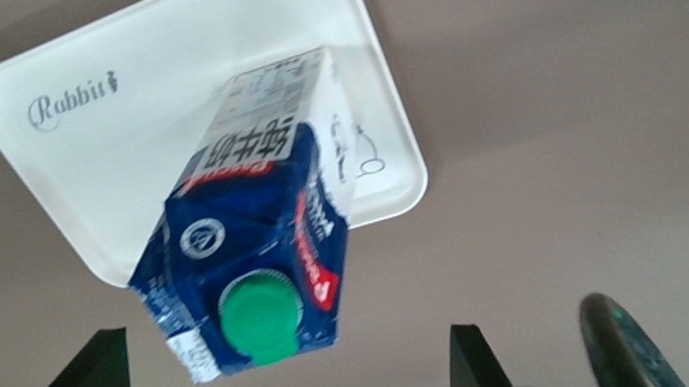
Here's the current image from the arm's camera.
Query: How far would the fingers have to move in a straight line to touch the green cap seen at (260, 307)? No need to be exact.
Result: Estimated at 5 centimeters.
